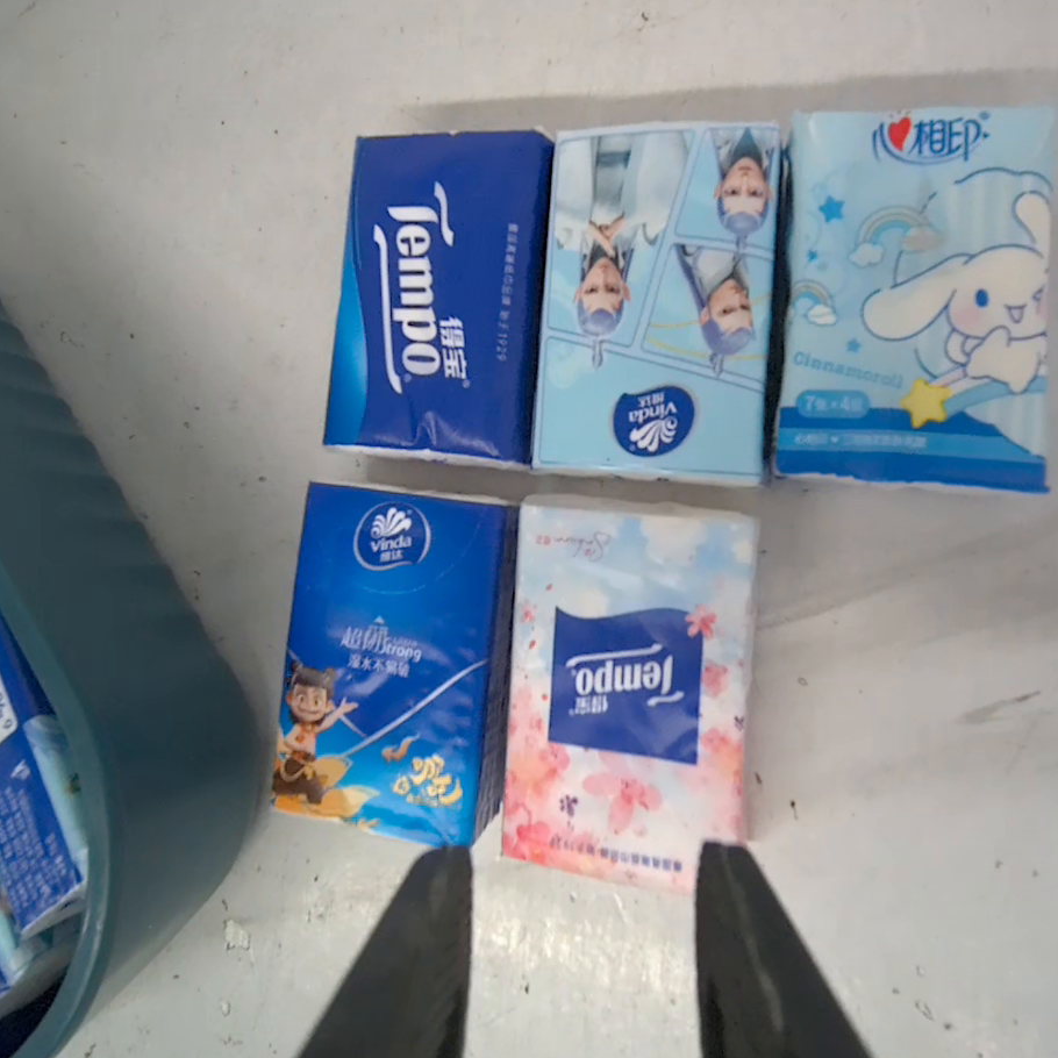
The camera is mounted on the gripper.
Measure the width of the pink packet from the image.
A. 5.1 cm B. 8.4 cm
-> A.
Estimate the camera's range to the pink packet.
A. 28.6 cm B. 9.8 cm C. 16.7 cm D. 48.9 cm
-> C.
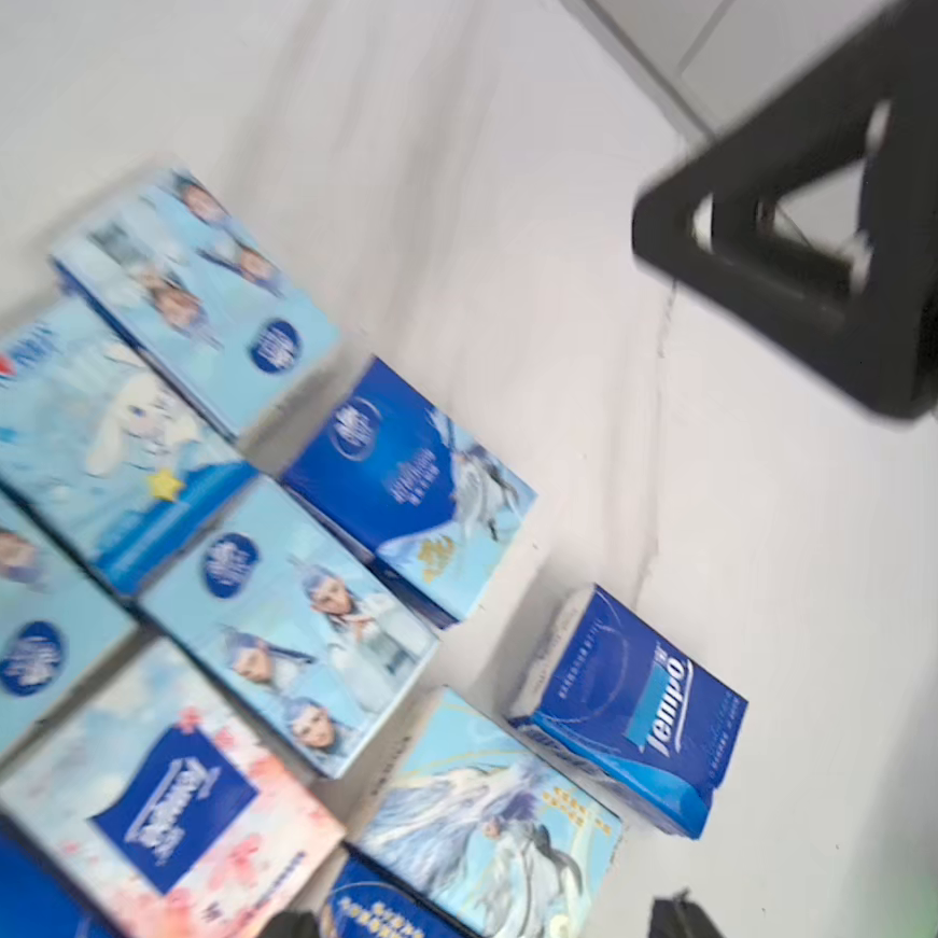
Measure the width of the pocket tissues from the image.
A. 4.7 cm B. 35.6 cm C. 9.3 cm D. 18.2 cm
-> A.
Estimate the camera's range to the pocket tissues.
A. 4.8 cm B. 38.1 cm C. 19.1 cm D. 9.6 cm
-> C.
